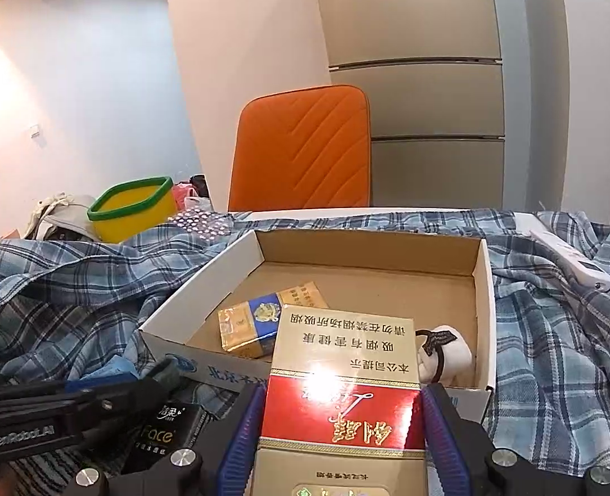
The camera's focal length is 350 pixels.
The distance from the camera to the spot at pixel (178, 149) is 316.4 cm.
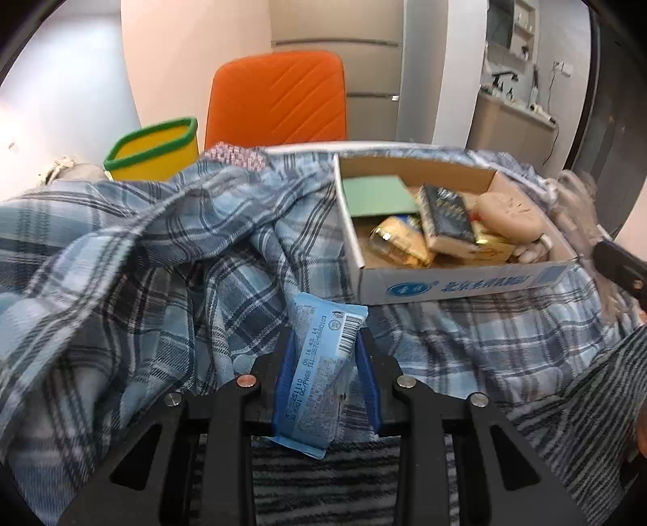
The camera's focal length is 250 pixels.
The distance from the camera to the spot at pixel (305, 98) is 47.0 cm.
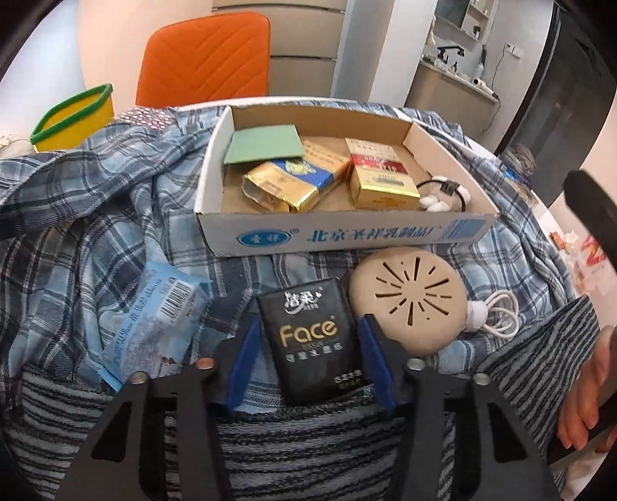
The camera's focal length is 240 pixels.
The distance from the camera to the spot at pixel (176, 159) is 19.9 cm.
